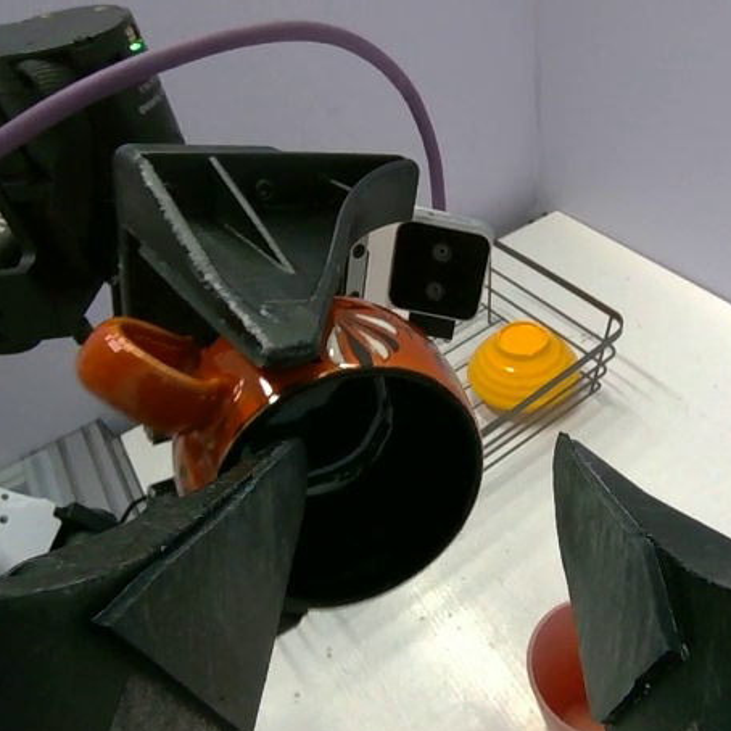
Question: Estimate how much forward motion is left before the fingertips draw level with the pink tumbler at (x=553, y=659). Give it in centimeters.
Answer: 4.4

Question: How far left/right must the TCP travel to sit in line with the pink tumbler at (x=553, y=659) (centimeters)?
Answer: 7.6 right

